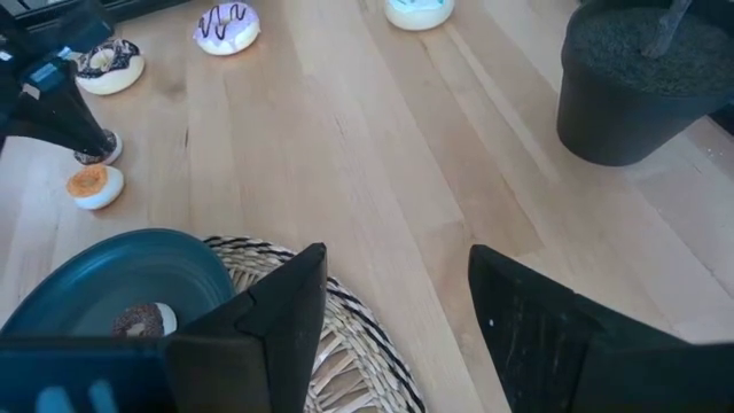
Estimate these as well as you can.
After turning this image 90 degrees to the left, is the black plate near [151, 265] in the bottom or top half? Answer in JSON.
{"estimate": "bottom"}
If one sentence says the black plate near [151, 265] is not left of centre and another says the black plate near [151, 265] is not right of centre, which sentence is wrong, the second or the first? Answer in JSON.
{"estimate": "the first"}
